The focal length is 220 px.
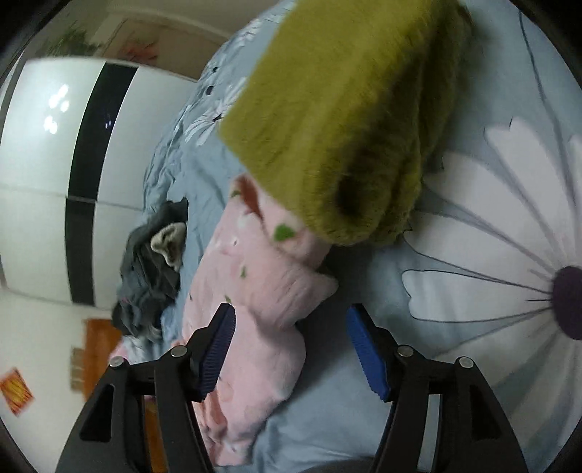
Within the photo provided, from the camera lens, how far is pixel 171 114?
120.8 centimetres

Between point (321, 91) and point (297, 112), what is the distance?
0.02m

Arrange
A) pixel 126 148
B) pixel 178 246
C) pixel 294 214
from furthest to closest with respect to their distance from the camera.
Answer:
pixel 126 148 → pixel 178 246 → pixel 294 214

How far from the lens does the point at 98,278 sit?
4.739 feet

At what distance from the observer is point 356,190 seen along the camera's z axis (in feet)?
0.30

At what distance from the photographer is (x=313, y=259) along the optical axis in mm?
122

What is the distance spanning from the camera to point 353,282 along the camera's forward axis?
15.4 cm

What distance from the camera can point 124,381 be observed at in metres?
0.05

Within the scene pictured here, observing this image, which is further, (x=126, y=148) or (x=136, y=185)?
(x=136, y=185)

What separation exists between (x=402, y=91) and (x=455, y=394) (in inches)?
4.91

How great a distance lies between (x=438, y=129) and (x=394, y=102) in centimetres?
3.9

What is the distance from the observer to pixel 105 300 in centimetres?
156.3

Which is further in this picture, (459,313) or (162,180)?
(162,180)

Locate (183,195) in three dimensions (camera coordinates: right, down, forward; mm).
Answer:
(-282, -145, 535)

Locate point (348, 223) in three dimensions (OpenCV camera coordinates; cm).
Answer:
(2.5, -1.1, 9.1)

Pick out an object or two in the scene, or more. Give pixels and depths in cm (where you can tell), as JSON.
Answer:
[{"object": "folded olive-green fuzzy garment", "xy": [338, 120], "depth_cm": 7.3}, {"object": "white wardrobe", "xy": [44, 164]}]

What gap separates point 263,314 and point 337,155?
8.5 cm

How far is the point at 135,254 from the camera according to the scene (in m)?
0.51
